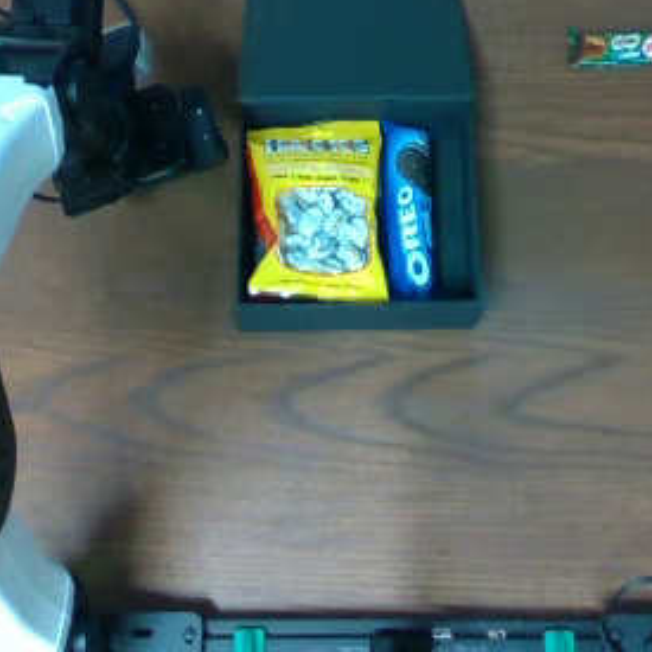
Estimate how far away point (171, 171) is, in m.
0.792
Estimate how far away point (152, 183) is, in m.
0.807
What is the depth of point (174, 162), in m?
0.786
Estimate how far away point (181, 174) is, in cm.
80.1
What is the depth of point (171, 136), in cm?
79.0
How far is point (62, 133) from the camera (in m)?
0.634
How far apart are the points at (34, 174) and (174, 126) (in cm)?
19.9
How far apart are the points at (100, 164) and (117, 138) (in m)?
0.022
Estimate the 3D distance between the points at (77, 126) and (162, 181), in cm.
14.7
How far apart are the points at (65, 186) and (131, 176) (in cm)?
5.6
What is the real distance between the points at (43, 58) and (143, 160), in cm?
17.7
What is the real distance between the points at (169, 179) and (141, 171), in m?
0.023
